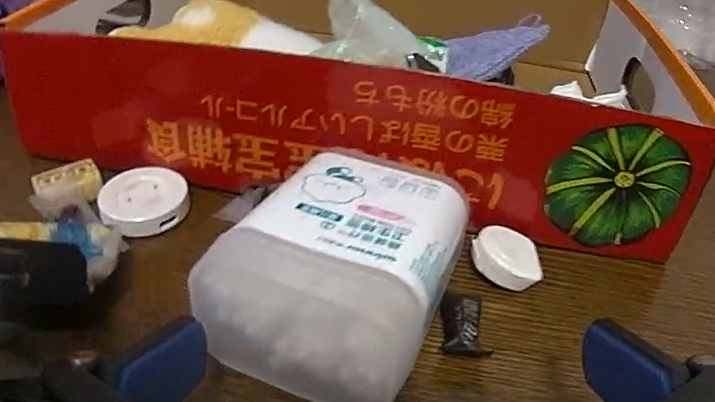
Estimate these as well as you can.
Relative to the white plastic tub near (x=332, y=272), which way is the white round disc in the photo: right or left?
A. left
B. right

A.

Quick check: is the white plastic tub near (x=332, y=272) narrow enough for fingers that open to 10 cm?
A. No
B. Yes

B.

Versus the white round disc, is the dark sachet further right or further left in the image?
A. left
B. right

B.

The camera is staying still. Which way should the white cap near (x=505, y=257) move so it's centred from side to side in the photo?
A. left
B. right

A.

